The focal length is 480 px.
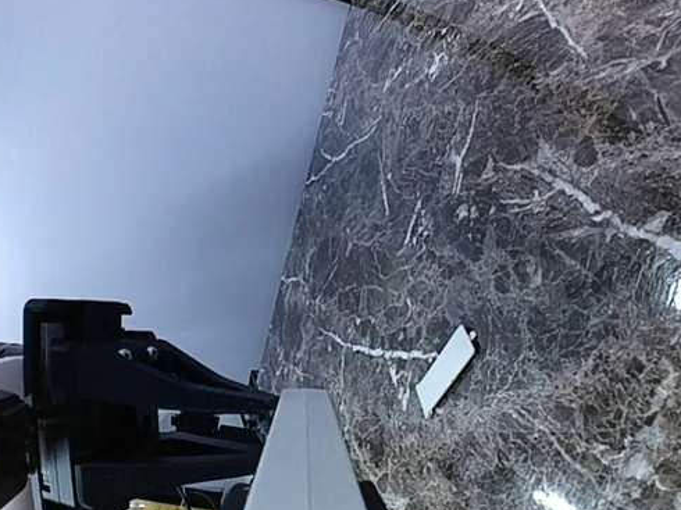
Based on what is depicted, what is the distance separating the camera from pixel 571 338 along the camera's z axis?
20.0 centimetres

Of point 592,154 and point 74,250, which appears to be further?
point 74,250

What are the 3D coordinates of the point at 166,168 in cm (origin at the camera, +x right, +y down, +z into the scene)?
(-29.0, -14.5, 75.1)

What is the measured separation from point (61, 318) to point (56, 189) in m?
0.654

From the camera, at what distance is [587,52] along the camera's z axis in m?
0.218

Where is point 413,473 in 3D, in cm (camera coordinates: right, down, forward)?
(5.0, 14.4, 29.1)

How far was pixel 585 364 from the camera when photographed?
0.188 meters

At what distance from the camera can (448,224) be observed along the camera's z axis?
0.328 meters

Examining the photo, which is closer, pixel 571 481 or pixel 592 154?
pixel 571 481

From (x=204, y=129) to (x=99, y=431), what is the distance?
669mm

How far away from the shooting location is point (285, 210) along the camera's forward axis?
815 mm

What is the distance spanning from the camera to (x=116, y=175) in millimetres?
727

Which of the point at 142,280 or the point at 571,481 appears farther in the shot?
the point at 142,280

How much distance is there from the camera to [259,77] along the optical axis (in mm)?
777

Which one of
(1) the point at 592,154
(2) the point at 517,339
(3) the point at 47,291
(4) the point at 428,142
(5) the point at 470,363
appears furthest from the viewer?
(3) the point at 47,291

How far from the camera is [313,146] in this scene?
0.814 metres

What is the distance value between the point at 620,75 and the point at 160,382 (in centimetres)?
24.5

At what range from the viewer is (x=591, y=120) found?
212 millimetres

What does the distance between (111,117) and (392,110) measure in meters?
0.504

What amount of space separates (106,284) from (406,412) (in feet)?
2.025

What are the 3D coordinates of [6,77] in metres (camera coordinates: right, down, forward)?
(-0.574, -0.315, 0.644)

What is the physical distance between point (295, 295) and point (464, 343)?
0.425m

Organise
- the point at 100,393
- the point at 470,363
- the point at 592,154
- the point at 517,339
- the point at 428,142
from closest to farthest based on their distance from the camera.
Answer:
the point at 100,393, the point at 592,154, the point at 517,339, the point at 470,363, the point at 428,142
